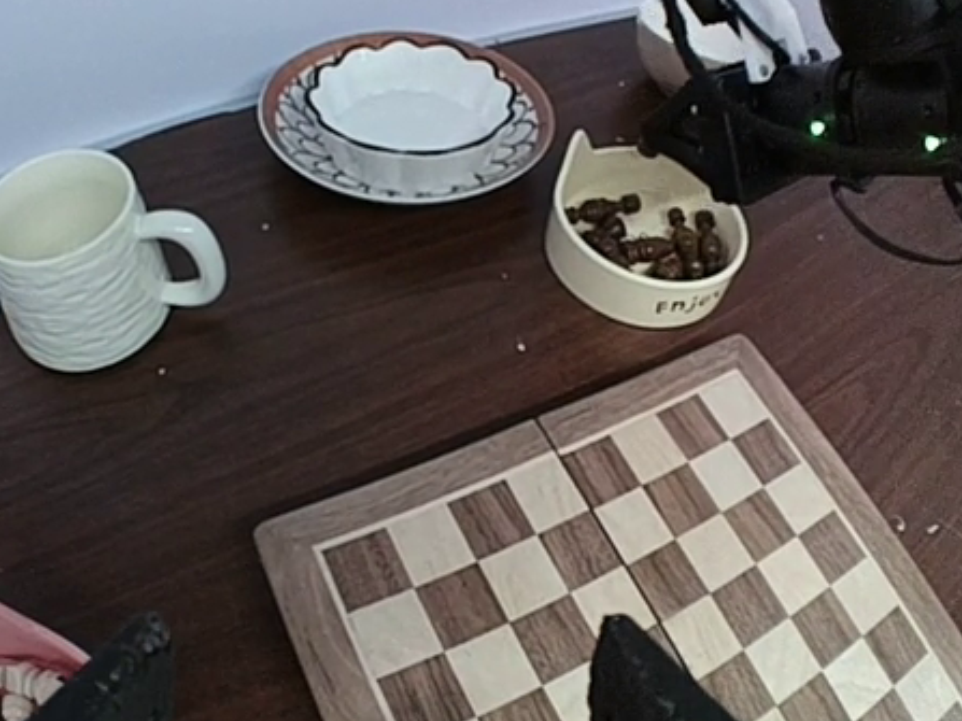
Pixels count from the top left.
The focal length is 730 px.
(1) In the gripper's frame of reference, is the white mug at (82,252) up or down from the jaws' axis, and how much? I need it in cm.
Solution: 3.8 down
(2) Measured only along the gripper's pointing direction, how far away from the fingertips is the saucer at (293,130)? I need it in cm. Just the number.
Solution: 40.8
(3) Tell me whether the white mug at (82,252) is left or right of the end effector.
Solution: left
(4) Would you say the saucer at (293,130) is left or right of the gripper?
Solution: left
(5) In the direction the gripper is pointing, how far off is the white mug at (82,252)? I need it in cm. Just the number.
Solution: 24.2
